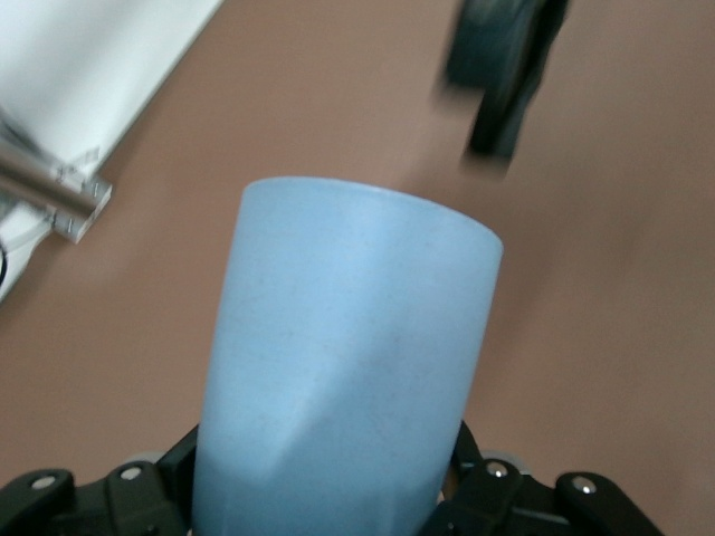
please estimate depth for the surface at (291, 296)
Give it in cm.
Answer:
9.5 cm
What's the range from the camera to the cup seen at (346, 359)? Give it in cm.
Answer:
9.3 cm
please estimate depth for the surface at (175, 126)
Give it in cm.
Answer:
59.7 cm
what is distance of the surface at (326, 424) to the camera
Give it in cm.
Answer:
9.3 cm
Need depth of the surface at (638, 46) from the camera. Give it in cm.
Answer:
60.8 cm
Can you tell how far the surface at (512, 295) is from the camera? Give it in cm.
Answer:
55.3 cm
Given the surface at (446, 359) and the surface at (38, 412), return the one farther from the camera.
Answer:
The surface at (38, 412)
